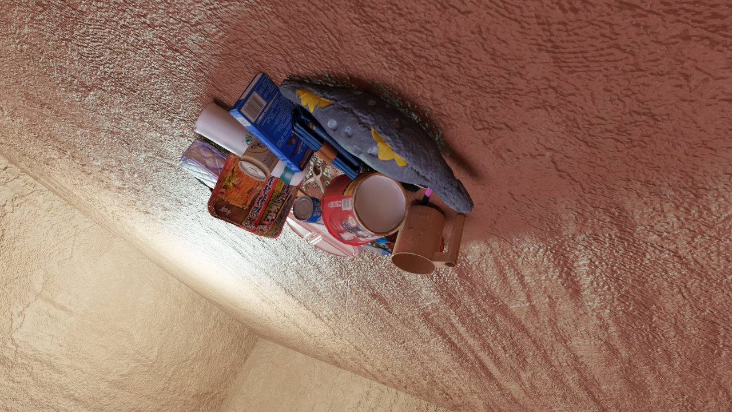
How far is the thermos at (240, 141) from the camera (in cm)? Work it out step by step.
Edge pixels: (198, 116), (300, 183)
Real span across the view ≈ 23.4 cm
Span in the image = sqrt((300 - 198)^2 + (183 - 116)^2) = 122 px
Focal length ≈ 520 px
Distance from the camera = focal length * real span / span in the image = 520 * 23.4 / 122 = 99.7 cm
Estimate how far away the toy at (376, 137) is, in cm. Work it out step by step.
Edge pixels: (286, 78), (473, 208)
Real span across the view ≈ 33.5 cm
Span in the image = sqrt((473 - 286)^2 + (208 - 78)^2) = 228 px
Distance from the camera = focal length * real span / span in the image = 520 * 33.5 / 228 = 76.4 cm
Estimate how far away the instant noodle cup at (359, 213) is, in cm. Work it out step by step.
Edge pixels: (320, 206), (408, 206)
Real span across the view ≈ 15.4 cm
Span in the image = 408 - 320 = 88 px
Distance from the camera = focal length * real span / span in the image = 520 * 15.4 / 88 = 91.0 cm
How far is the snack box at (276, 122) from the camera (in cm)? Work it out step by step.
Edge pixels: (244, 90), (311, 155)
Real span across the view ≈ 15.7 cm
Span in the image = sqrt((311 - 244)^2 + (155 - 90)^2) = 93 px
Distance from the camera = focal length * real span / span in the image = 520 * 15.7 / 93 = 87.8 cm
